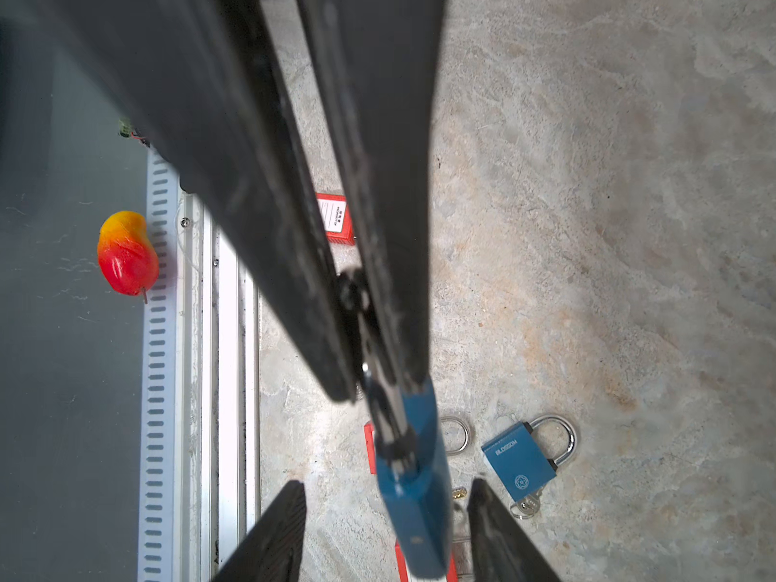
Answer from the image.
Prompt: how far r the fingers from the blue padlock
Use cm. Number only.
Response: 20.9

